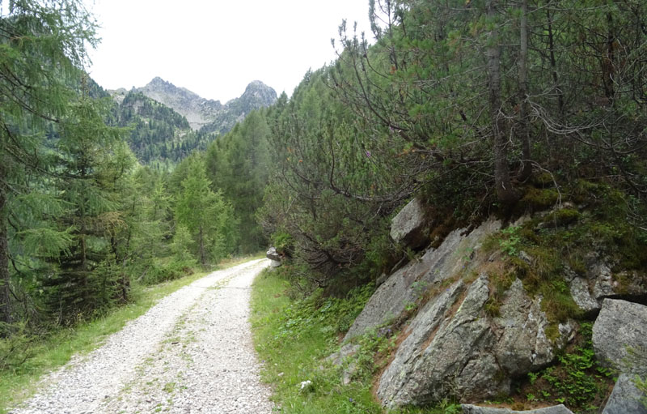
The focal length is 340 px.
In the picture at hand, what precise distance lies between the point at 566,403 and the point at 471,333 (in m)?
1.01

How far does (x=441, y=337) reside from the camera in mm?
4109

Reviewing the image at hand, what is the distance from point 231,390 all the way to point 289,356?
58.0 inches

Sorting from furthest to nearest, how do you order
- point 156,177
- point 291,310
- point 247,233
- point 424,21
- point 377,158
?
point 156,177 → point 247,233 → point 291,310 → point 377,158 → point 424,21

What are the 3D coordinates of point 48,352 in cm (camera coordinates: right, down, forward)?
(-695, 365, 852)

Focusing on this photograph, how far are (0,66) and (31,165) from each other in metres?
2.50

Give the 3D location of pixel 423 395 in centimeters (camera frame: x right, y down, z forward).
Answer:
(116, 219, 393)

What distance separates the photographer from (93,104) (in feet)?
31.4

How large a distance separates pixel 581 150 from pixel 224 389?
7289mm

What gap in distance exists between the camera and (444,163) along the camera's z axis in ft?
16.7

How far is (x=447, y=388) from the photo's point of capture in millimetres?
3828

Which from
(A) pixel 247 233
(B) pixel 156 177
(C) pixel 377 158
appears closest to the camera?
(C) pixel 377 158

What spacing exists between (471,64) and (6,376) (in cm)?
1065

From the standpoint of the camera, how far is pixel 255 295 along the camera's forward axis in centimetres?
1546

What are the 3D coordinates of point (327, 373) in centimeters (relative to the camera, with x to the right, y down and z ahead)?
(6, 283, 576)

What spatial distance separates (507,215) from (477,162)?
972 millimetres

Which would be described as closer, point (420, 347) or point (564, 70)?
point (420, 347)

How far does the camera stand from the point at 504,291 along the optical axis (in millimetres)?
4168

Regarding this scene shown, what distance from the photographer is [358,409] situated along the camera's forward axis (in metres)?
4.45

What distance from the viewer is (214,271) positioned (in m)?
25.6

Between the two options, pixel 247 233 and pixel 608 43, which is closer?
pixel 608 43

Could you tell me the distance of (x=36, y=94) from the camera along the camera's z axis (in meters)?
8.25
